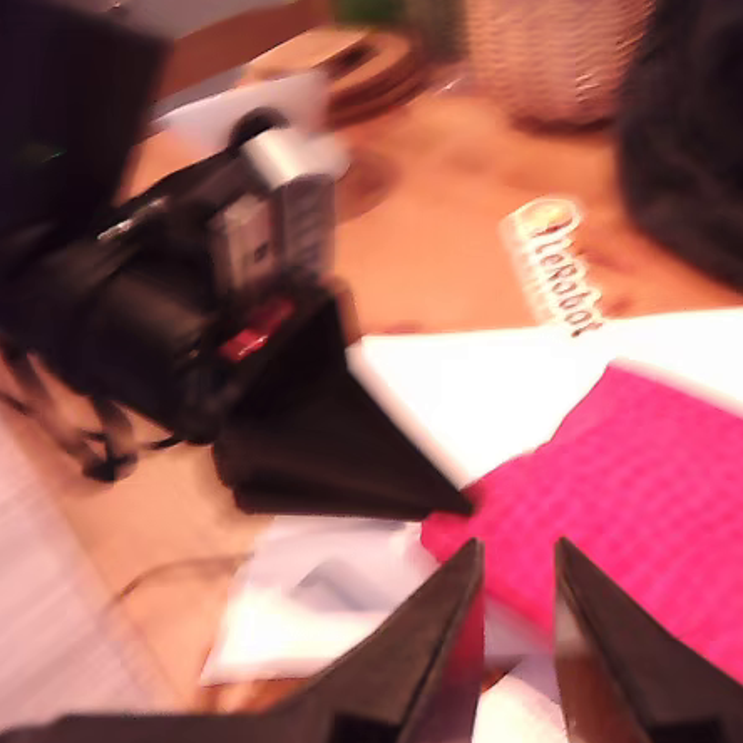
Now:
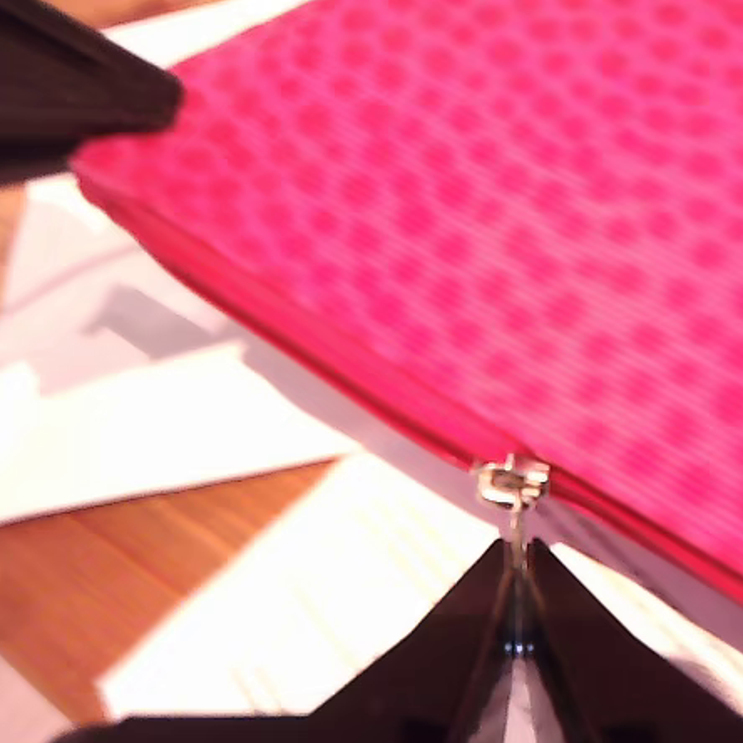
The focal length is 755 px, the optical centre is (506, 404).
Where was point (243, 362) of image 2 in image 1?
hidden
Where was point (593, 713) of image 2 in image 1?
on the gripper
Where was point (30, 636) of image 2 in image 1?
out of view
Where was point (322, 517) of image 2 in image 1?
hidden
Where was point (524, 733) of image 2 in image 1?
out of view
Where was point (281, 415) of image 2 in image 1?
hidden
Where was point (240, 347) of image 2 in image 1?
hidden
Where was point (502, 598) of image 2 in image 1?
on the gripper
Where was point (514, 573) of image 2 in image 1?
on the gripper
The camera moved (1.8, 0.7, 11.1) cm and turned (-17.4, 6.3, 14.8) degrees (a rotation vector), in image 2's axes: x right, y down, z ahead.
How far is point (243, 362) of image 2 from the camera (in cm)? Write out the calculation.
Match in image 1: hidden, so can't triangulate
Depth by eye: about 20.5 cm
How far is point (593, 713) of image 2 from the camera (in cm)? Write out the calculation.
Match in image 1: it moves with the camera, so can't triangulate
Depth by eye: about 7.9 cm
